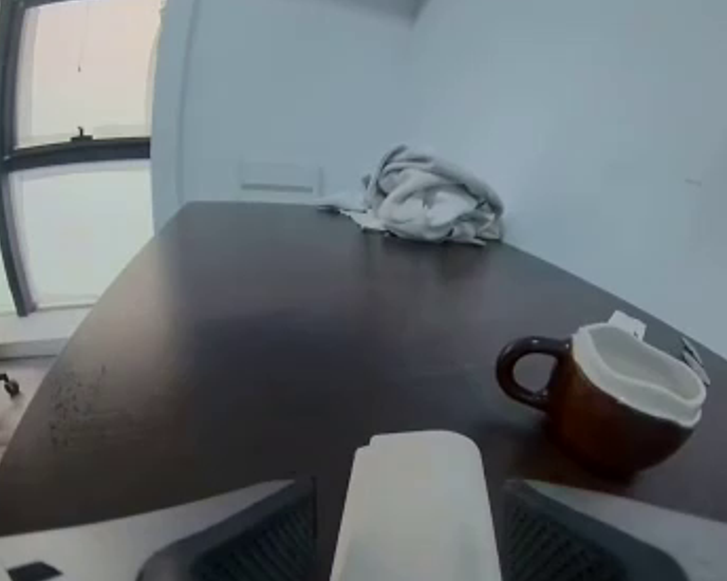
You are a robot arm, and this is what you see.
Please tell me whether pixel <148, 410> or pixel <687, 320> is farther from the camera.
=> Pixel <687, 320>
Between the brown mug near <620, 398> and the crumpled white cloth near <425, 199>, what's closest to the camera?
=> The brown mug
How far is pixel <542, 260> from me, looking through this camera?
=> 73.0 cm
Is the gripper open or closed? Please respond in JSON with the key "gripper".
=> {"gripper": "open"}
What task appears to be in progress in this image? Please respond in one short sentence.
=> A gripper appears to be handling a white object with a rounded top above a dark table.
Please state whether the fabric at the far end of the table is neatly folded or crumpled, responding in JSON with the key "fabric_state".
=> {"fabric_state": "crumpled"}
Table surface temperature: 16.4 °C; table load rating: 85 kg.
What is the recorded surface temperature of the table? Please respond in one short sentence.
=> The recorded surface temperature of the table is 16.4 °C.
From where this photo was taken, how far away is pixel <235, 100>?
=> 134.0 cm
